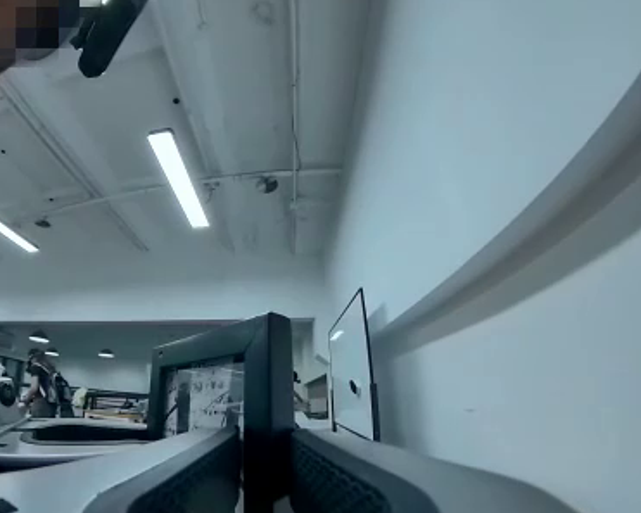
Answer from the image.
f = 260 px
Depth comparison between pixel (83, 272) and pixel (374, 187): which is farther? -> Pixel (83, 272).
What's the range from the camera to pixel (71, 192)? -> 8.2 ft.
Find the real distance, not the image one, between pixel (263, 163) and pixel (377, 170). -> 4.6 ft.
What depth would a depth sensor at the camera report for pixel (318, 177)? -> 8.7 ft.
Distance of pixel (263, 163) from the lens? -> 8.6 ft.
How distant is pixel (83, 272) from pixel (318, 177)? -> 13.7 ft.
What is the Euclidean distance between pixel (71, 192) and pixel (374, 187)? -> 12.0 ft.
